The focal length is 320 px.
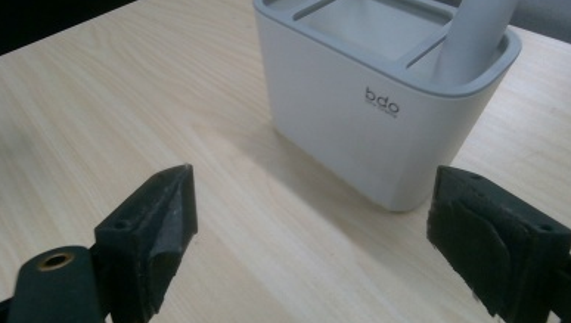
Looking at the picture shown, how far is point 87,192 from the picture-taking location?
256mm

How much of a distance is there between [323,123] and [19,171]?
0.26 m

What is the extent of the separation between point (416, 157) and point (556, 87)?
0.24 meters

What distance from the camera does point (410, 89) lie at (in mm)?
147

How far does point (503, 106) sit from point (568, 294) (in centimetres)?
28.7

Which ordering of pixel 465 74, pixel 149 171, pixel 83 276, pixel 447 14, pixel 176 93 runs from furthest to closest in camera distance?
pixel 176 93
pixel 149 171
pixel 447 14
pixel 465 74
pixel 83 276

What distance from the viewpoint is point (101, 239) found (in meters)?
0.06

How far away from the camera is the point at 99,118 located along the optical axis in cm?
30.8

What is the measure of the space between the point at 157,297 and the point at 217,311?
0.460ft

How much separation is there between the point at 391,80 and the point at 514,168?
171mm

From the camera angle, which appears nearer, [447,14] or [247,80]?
[447,14]

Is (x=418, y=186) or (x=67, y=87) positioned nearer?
(x=418, y=186)

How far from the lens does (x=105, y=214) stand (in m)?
0.24

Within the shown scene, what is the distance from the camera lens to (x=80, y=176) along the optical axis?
26.6 centimetres

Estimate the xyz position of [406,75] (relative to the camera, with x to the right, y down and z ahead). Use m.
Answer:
(0.056, -0.040, 0.148)

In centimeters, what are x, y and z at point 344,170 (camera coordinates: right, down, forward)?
(4.3, 0.6, 23.3)

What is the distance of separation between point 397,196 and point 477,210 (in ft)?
0.45

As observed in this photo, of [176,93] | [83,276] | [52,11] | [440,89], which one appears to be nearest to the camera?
[83,276]

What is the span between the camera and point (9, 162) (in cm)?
27.9

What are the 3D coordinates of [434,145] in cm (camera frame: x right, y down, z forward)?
(7.7, -0.8, 16.6)

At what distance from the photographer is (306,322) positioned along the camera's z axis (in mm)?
191

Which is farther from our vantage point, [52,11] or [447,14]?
[52,11]

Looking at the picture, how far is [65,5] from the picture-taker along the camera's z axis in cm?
76.0
